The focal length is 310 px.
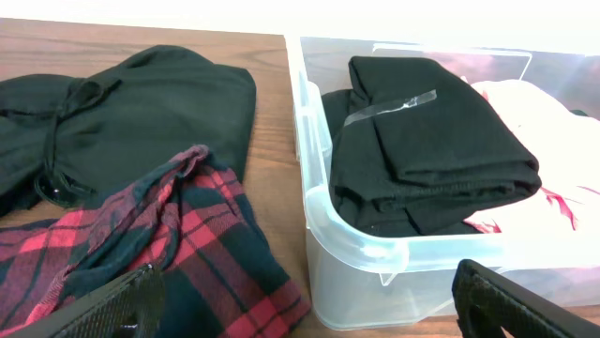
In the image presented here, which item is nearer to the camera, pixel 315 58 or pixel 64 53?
pixel 315 58

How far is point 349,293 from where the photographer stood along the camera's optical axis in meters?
0.18

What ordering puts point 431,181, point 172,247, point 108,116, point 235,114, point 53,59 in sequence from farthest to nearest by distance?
point 53,59, point 235,114, point 108,116, point 431,181, point 172,247

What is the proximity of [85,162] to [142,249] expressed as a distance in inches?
4.60

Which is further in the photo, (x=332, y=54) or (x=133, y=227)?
(x=332, y=54)

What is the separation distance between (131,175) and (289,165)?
0.15m

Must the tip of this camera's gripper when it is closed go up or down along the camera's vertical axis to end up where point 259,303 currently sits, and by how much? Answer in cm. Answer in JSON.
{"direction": "down", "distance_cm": 4.7}

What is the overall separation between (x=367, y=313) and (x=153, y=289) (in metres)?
0.15

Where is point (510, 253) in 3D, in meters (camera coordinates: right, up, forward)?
(0.086, -0.034, 0.125)

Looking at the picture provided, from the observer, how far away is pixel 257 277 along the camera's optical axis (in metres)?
0.19

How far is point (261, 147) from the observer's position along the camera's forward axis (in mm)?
338

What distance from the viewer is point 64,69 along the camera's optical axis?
41.0 centimetres

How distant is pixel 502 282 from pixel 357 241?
5.1 cm

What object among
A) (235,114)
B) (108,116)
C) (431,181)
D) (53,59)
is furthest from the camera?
(53,59)

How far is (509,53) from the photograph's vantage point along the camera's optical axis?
0.34 m

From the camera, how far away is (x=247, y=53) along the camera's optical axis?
0.49m

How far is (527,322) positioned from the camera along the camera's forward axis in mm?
63

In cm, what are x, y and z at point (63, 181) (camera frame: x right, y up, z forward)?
(-19.0, -0.9, 23.9)

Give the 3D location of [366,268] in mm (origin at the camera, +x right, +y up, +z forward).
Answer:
(25, -38, 119)

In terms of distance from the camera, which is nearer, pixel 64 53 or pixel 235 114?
pixel 235 114

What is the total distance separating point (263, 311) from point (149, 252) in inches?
3.03

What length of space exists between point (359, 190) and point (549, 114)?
0.713 ft

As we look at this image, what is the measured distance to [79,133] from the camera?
0.26 meters

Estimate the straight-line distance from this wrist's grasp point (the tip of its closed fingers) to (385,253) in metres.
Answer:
0.04

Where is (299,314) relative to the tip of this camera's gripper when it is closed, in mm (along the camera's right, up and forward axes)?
(-1, -62, 107)

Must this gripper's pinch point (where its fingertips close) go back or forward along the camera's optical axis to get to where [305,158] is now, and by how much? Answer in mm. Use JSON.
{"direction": "forward", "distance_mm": 55}

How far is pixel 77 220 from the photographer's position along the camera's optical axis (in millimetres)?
207
